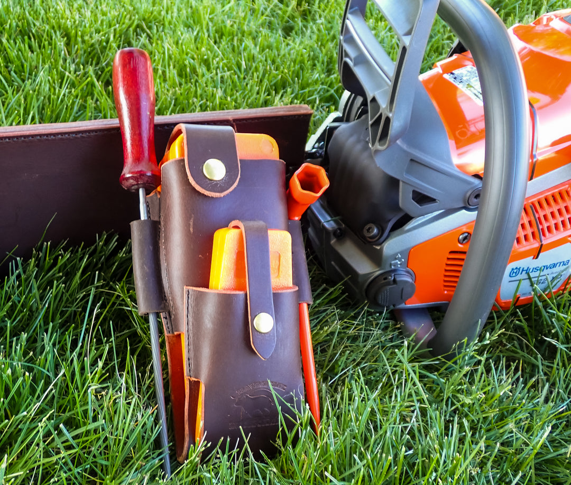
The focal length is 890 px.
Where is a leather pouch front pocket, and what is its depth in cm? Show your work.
Pixel: (240, 366)
Edges: (222, 290), (263, 450)
Size in the image = √((263 - 222)² + (450 - 290)²) = 165 px
Real size ≈ 12.6 cm
Distance = focal length × real size / size in the image = 890 × 12.6 / 165 = 68.0 cm
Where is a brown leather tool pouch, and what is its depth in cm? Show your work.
Pixel: (226, 321)
Edges: (212, 127), (239, 444)
Size in the image = √((239 - 212)² + (444 - 127)²) = 318 px
Real size ≈ 24.6 cm
Distance = focal length × real size / size in the image = 890 × 24.6 / 318 = 68.8 cm
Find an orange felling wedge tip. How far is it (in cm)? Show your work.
Pixel: (236, 260)
Edges: (212, 261), (291, 259)
Size in the image = √((291 - 212)² + (261 - 259)²) = 79 px
Real size ≈ 6.0 cm
Distance = focal length × real size / size in the image = 890 × 6.0 / 79 = 67.6 cm
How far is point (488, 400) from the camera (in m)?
0.771
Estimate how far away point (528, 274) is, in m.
0.847
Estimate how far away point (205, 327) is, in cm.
67.5
